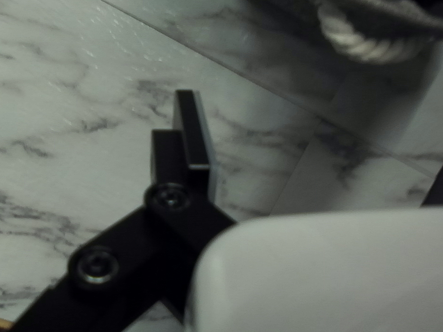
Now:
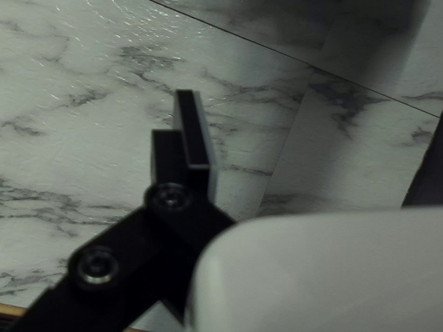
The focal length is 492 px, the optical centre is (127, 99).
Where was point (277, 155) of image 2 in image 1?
[274, 199]
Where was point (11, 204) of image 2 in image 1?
[11, 221]
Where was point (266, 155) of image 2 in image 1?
[265, 196]
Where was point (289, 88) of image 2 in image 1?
[295, 135]
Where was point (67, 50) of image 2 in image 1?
[85, 77]
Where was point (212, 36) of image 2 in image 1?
[227, 79]
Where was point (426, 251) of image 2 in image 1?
on the gripper
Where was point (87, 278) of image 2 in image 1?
on the gripper
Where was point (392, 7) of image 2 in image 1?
[403, 69]
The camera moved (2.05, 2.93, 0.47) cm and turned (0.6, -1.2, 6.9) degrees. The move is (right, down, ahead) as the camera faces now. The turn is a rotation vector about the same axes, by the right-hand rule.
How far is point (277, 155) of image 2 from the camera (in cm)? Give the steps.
Same point in image 1: (274, 199)
Lens distortion: small
Corrected for the turn = (274, 199) rotated by (-0.6, 1.2, -6.9) degrees = (297, 186)
Shift in y = 186 − 155 = 31 px
Pixels from centre = 186 − 99 = 87 px
Depth = (focal length × move down − pixels from centre × move ahead) ÷ shift = (492 × 2.93 − 87 × 0.47) ÷ 31 = (1441.56 − 40.89) ÷ 31 = 1400.67 ÷ 31 = 45.2 cm
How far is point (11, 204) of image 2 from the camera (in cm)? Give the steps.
Same point in image 1: (11, 221)
Lens distortion: small
Corrected for the turn = (11, 221) rotated by (-0.6, 1.2, -6.9) degrees = (37, 238)
Shift in y = 238 − 204 = 34 px
Pixels from centre = 238 − 99 = 139 px
Depth = (focal length × move down − pixels from centre × move ahead) ÷ shift = (492 × 2.93 − 139 × 0.47) ÷ 34 = (1441.56 − 65.33) ÷ 34 = 1376.23 ÷ 34 = 40.5 cm
